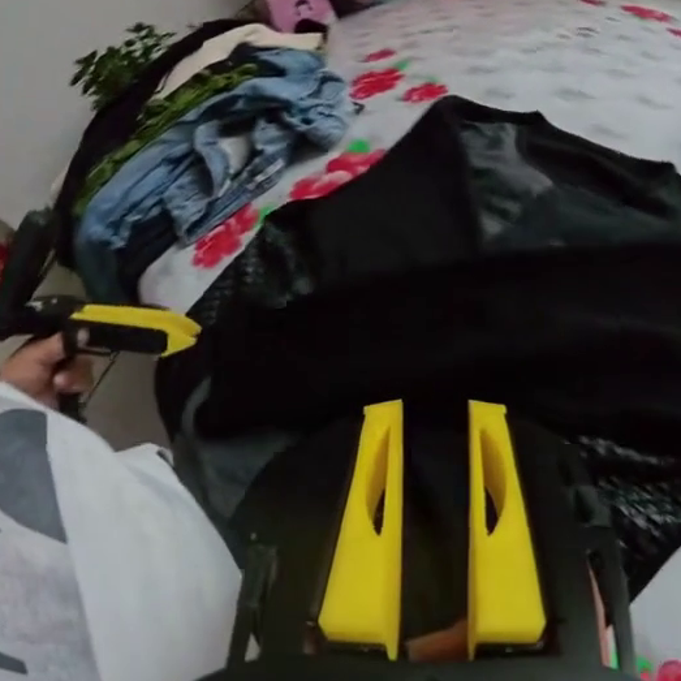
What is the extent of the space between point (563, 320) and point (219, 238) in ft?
1.436

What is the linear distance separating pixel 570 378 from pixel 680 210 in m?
0.202

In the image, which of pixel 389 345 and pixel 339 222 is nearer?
pixel 389 345

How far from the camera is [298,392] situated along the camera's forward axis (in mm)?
272

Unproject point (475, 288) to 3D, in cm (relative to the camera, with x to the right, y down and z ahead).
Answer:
(9.8, -4.1, 25.7)

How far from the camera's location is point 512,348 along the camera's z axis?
221 mm

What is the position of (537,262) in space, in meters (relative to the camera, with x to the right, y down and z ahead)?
(0.143, -0.064, 0.247)

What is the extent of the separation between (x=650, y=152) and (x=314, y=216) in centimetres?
36.3

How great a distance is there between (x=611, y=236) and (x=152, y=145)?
27.93 inches

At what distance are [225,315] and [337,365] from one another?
0.163 metres

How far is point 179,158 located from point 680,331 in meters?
0.691

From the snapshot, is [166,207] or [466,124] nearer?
[466,124]

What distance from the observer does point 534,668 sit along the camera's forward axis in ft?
0.110

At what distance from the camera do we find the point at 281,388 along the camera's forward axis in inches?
11.05

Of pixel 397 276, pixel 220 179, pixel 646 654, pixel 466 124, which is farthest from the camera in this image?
pixel 220 179

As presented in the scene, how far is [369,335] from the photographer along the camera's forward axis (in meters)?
0.274

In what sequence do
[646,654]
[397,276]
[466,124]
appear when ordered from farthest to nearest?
[466,124] → [397,276] → [646,654]

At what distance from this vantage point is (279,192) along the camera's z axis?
484 mm

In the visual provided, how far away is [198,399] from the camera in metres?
0.333

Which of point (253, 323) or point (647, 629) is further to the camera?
point (253, 323)

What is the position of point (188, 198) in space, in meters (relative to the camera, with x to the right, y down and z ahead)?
(-0.235, -0.221, 0.532)

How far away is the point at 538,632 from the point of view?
0.042 m

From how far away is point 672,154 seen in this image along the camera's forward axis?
26.3 cm
